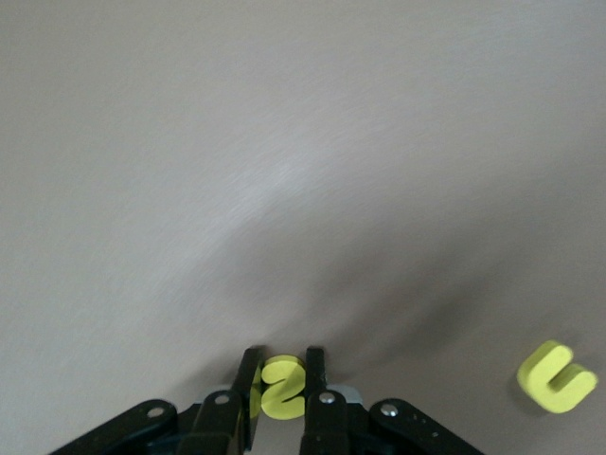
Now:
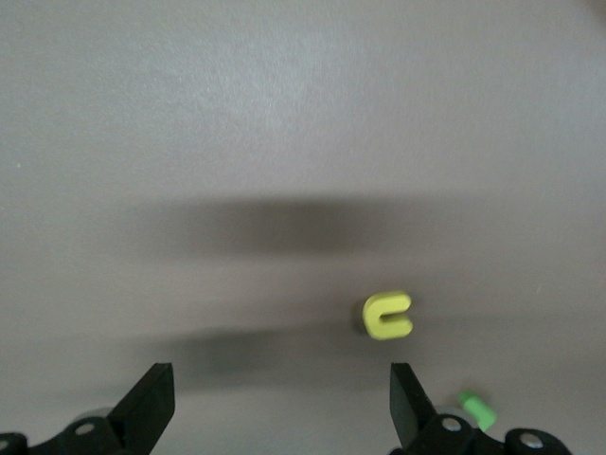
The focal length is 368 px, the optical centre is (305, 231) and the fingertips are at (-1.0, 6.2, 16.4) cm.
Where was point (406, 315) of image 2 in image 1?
[580, 365]
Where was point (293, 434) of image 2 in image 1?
out of view
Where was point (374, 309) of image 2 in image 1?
[536, 376]
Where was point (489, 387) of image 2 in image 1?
out of view
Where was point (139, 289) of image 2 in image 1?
out of view
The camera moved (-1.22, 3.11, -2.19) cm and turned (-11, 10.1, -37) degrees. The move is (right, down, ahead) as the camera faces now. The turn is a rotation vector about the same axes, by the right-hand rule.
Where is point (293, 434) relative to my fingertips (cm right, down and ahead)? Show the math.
Match in image 1: out of view, so can't triangulate
Estimated depth ≈ 21.4 cm
Right of the camera = (x − centre x) × depth ÷ focal length = (293 − 305) × 21.4 ÷ 368 = -0.7 cm
Down from the camera = (y − centre y) × depth ÷ focal length = (434 − 231) × 21.4 ÷ 368 = 11.8 cm
Offset = (right, down, depth) − fingertips = (-0.7, 11.8, 21.4) − (-1.0, 6.2, 16.4) = (0.3, 5.6, 5.0) cm
Between the fingers? no
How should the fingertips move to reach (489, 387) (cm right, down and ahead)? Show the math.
Match in image 1: out of view, so can't triangulate
Estimated depth ≈ 21.5 cm
Right of the camera = (x − centre x) × depth ÷ focal length = (489 − 305) × 21.5 ÷ 368 = 10.8 cm
Down from the camera = (y − centre y) × depth ÷ focal length = (387 − 231) × 21.5 ÷ 368 = 9.1 cm
Offset = (right, down, depth) − fingertips = (10.8, 9.1, 21.5) − (-1.0, 6.2, 16.4) = (11.8, 2.9, 5.1) cm
Between the fingers? no
